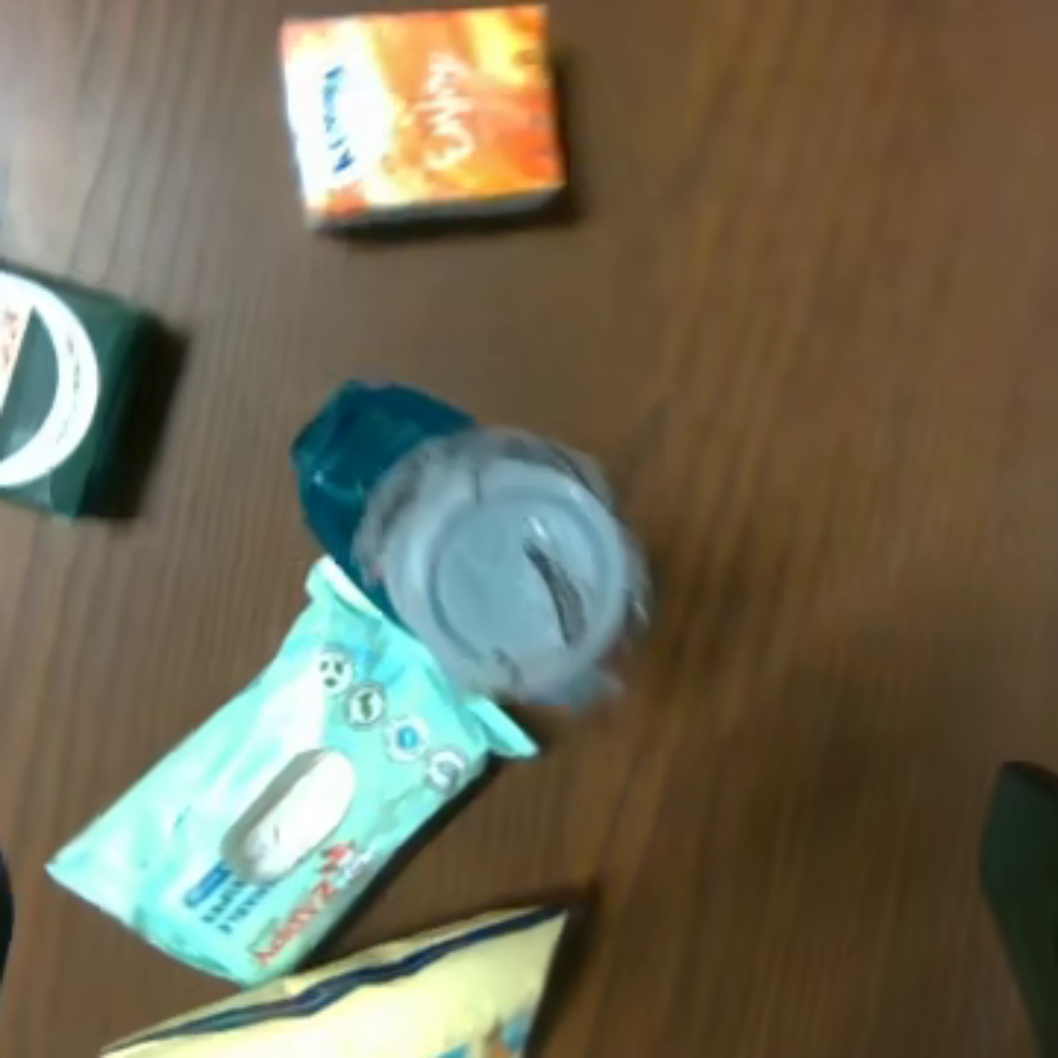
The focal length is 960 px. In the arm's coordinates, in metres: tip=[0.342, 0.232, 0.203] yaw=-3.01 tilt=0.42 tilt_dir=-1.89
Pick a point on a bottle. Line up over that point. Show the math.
Bottle: at (477, 559)
Going straight down, the gripper lands at: (346, 613)
Offset right in the picture: about 0.008 m
Offset up in the picture: about 0.028 m
Picture right, in the arm's axes = (cos(yaw), sin(yaw)) = (cos(-3.01), sin(-3.01)) = (-0.991, -0.131)
Picture up, in the arm's axes = (-sin(yaw), cos(yaw)) = (0.131, -0.991)
Move = offset right * picture right + offset up * picture up = 0.008 * (-0.991, -0.131) + 0.028 * (0.131, -0.991) = (-0.004, -0.029) m
New position = tip + move = (0.342, 0.232) + (-0.004, -0.029) = (0.338, 0.203) m
Length of the move = sqrt((-0.004)^2 + (-0.029)^2) = 0.029 m
Lined up to begin with (within 0.02 m)? 0.029 >= 0.02, so no
